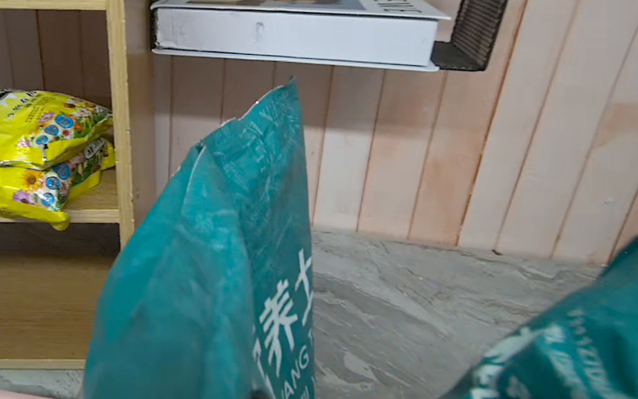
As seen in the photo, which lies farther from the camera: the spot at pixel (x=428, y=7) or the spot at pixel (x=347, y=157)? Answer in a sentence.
Between the spot at pixel (x=428, y=7) and the spot at pixel (x=347, y=157), the greater distance from the camera belongs to the spot at pixel (x=347, y=157).

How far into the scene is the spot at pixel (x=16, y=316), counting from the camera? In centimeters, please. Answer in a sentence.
The scene depth at the spot at pixel (x=16, y=316) is 39.4 centimeters.

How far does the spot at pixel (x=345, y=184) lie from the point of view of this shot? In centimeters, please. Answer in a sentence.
From the lens, the spot at pixel (x=345, y=184) is about 64.3 centimeters away.

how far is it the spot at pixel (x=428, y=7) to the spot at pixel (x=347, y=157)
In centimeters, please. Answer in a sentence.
Between the spot at pixel (x=428, y=7) and the spot at pixel (x=347, y=157), the distance is 22.6 centimeters.

